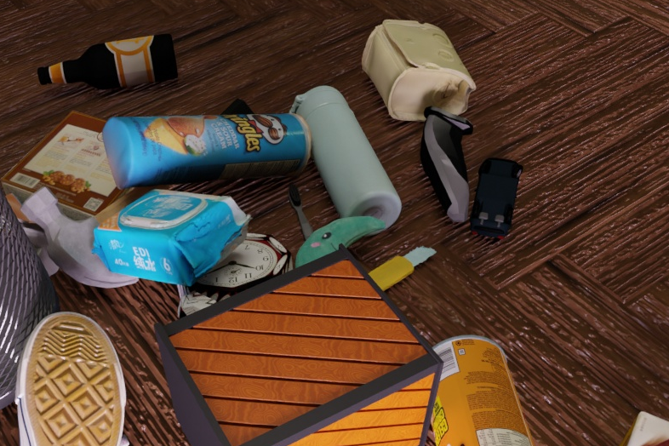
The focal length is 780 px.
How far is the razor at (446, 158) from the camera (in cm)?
87.1
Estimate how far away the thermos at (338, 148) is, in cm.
88.4
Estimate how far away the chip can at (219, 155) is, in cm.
83.8
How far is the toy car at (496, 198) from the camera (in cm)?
84.5
